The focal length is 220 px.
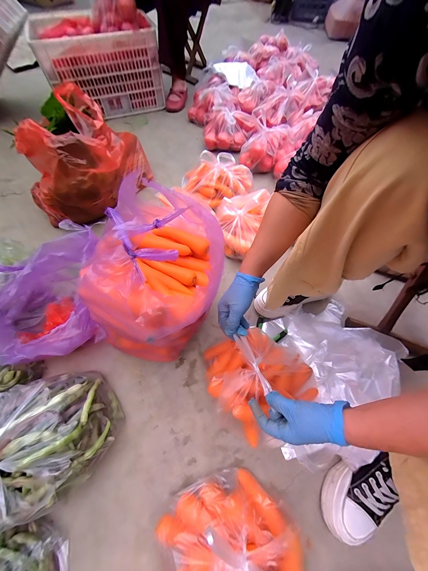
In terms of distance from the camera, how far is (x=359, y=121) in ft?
0.739

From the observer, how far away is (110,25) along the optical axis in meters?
0.772

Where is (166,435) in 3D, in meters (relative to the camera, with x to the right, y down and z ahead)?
(-0.107, 0.338, 0.488)

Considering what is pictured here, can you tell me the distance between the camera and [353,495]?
15.99 inches

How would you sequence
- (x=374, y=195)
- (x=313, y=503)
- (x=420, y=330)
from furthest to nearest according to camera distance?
(x=420, y=330)
(x=313, y=503)
(x=374, y=195)

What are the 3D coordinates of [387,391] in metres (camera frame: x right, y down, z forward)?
(0.395, 0.241, 0.492)

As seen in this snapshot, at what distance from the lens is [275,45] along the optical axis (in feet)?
4.002

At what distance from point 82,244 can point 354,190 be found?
560mm

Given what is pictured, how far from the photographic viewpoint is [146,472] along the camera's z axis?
0.455 metres

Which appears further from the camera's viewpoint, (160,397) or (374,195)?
(160,397)

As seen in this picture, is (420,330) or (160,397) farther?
(420,330)

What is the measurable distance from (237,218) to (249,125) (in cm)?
53.5

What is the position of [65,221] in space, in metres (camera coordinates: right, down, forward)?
(-0.370, -0.159, 0.538)

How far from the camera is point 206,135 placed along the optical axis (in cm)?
92.3

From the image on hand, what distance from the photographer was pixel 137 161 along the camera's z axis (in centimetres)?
83.7

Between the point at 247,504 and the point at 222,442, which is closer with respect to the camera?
the point at 247,504

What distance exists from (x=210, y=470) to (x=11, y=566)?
344 mm

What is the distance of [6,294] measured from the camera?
45.9cm

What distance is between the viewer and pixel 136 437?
1.574ft

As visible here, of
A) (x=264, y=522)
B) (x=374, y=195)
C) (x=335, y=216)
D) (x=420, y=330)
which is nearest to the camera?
(x=374, y=195)

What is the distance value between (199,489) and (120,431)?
8.08 inches

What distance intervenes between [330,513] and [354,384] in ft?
0.812

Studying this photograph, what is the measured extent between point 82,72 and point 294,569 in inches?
60.85
